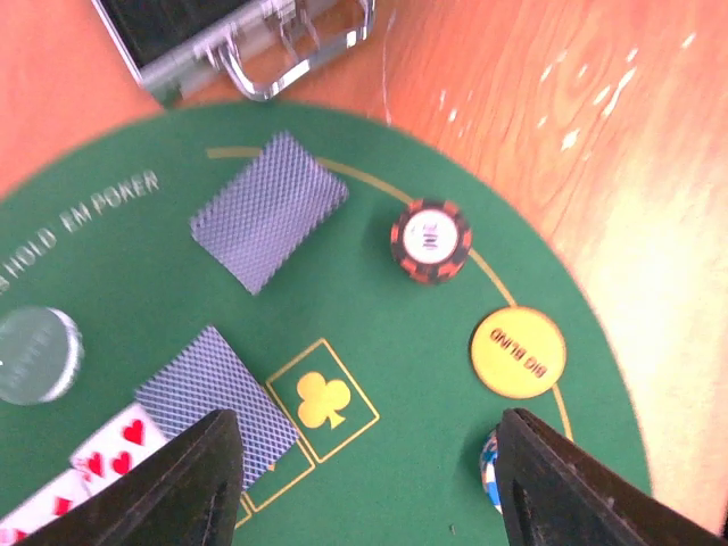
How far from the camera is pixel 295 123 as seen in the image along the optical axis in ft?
0.944

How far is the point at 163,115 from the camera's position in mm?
302

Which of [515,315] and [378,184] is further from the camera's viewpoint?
[378,184]

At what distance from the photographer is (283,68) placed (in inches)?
11.65

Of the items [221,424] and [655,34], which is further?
[655,34]

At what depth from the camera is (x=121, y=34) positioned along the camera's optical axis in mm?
282

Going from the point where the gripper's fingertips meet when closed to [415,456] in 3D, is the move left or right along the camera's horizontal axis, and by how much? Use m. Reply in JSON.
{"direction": "right", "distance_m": 0.029}

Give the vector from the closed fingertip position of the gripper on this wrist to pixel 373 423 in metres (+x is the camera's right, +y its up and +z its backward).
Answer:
(0.006, -0.048, -0.153)

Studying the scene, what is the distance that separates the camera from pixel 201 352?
26.4 centimetres

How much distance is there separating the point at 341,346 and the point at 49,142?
0.841 feet

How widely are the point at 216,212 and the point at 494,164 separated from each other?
0.173m

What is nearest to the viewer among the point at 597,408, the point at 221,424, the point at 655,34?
the point at 221,424

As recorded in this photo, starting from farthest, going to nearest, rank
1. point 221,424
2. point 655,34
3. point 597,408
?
point 655,34 → point 597,408 → point 221,424

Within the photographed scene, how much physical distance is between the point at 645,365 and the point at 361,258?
0.166 metres

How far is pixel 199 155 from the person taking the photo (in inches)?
11.53

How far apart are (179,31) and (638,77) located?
0.285 meters

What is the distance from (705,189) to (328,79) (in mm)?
236

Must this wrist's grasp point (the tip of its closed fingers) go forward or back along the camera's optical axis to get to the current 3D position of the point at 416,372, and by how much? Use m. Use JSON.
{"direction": "forward", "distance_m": 0.155}

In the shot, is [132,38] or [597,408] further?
[132,38]

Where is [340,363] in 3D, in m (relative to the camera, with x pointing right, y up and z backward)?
(-0.011, -0.051, -0.256)

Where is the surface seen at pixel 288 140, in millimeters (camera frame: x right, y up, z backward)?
(-45, 84, -280)

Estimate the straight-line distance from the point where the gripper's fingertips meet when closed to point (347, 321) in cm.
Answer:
16.6

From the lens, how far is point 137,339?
0.902 feet

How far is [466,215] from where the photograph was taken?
26.2cm

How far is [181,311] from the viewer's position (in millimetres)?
275

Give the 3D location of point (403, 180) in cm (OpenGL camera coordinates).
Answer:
(2.6, 5.7, -27.1)

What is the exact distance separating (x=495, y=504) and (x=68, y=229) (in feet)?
1.015
